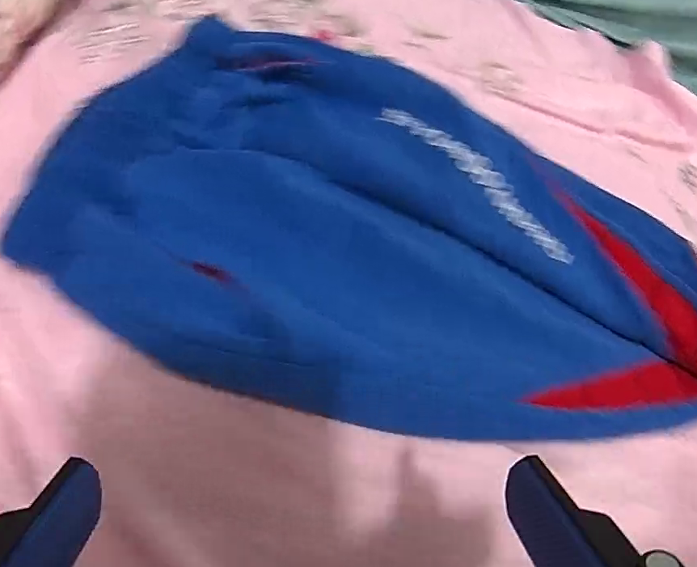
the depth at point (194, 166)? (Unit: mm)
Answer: 210 mm
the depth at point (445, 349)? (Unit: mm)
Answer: 210 mm
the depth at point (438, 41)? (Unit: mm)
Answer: 388 mm
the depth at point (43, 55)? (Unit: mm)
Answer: 263 mm
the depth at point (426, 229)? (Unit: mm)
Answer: 250 mm
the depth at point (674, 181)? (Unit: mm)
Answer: 430 mm
